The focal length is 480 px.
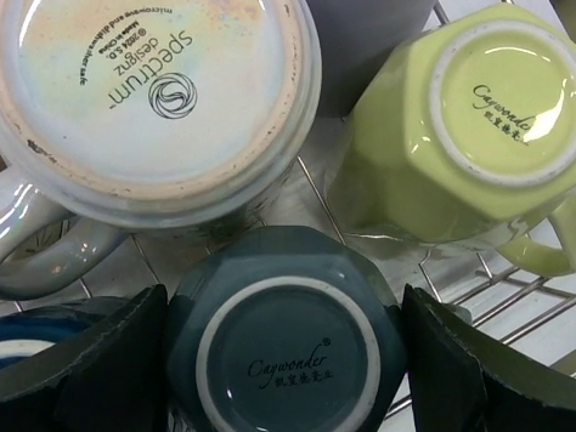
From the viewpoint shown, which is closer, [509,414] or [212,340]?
[509,414]

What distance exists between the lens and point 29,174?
117mm

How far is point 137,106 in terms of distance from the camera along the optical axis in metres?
0.120

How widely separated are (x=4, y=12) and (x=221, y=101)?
0.179 ft

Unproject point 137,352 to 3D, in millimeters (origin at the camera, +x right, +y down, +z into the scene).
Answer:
(-37, 33, 115)

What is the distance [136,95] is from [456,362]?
9.7 cm

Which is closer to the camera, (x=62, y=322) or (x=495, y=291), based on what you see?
(x=62, y=322)

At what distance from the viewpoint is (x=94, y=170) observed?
0.116 m

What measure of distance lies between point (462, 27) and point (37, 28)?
111 millimetres

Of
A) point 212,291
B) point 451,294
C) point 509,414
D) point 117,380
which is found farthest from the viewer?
point 451,294

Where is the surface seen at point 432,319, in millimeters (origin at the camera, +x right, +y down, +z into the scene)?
(35, 26, 114)

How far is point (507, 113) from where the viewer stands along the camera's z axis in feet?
0.432

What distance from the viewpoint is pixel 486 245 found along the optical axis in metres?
0.158

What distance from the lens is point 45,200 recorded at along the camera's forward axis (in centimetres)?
13.1

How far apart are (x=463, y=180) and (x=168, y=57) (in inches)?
3.30

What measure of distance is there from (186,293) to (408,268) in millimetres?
157

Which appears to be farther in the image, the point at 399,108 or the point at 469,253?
the point at 469,253

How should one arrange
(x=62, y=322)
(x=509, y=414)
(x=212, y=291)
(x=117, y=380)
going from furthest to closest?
(x=62, y=322)
(x=212, y=291)
(x=117, y=380)
(x=509, y=414)

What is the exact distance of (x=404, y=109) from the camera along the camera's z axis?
13.3 cm

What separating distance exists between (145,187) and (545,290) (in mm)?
241

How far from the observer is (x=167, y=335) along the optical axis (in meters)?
0.130

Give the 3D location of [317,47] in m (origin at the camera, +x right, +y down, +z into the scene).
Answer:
(0.008, -0.045, 0.130)

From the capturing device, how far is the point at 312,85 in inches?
5.03
